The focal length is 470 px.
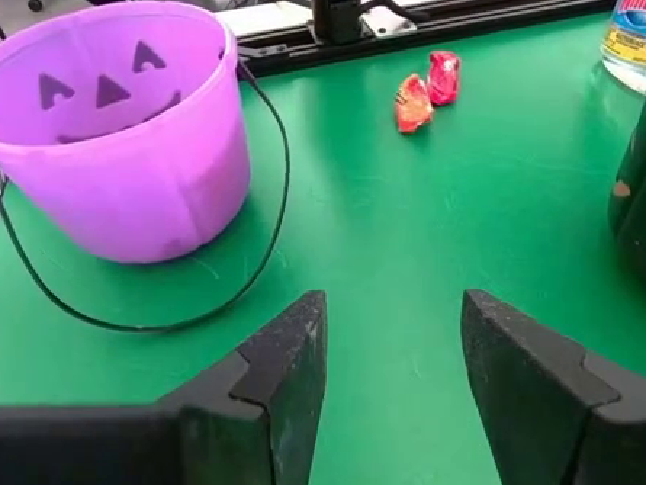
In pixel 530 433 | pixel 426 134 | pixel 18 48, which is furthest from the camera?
pixel 426 134

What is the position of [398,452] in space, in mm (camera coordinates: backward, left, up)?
(-268, -43, -119)

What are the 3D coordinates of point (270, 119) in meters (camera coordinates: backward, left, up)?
(-0.478, 0.052, 0.124)

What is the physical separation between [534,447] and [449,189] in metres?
0.339

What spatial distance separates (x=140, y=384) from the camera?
0.311m

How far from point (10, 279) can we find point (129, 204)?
159mm

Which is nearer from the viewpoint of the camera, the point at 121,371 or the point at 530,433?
the point at 530,433

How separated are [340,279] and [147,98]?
23.0 centimetres

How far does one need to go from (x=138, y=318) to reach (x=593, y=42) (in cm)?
55.6

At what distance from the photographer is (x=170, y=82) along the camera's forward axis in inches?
15.76

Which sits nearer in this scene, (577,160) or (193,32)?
(193,32)

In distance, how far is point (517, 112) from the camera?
0.452 m

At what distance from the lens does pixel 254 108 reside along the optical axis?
0.493 m

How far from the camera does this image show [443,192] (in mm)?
393

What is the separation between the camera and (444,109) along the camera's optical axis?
0.466 m

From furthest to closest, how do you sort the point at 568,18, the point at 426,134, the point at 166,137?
the point at 568,18 > the point at 426,134 > the point at 166,137

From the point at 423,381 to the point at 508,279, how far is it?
0.101 meters

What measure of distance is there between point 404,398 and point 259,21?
0.507 metres

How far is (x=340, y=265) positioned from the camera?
0.355m

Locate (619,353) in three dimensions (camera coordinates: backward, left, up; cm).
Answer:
(-28.9, -18.9, -7.1)

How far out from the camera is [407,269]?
1.137 feet

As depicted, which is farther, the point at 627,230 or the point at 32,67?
the point at 32,67

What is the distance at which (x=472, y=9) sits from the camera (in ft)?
1.897
